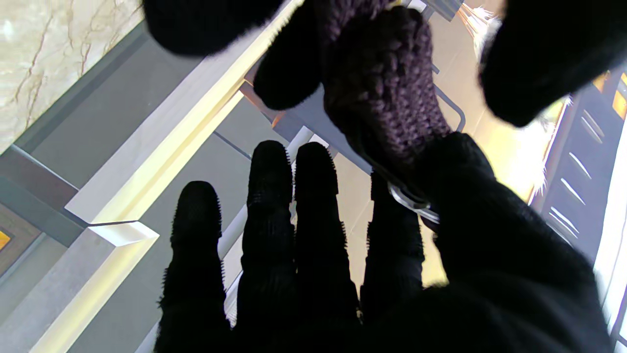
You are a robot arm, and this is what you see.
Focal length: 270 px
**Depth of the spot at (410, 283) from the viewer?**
around 4.2 inches

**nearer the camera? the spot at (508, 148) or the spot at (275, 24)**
the spot at (275, 24)

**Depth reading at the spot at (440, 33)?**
around 18.6 inches

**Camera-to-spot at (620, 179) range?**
around 22.9 inches

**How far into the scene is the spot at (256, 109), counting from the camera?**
around 14.2 inches

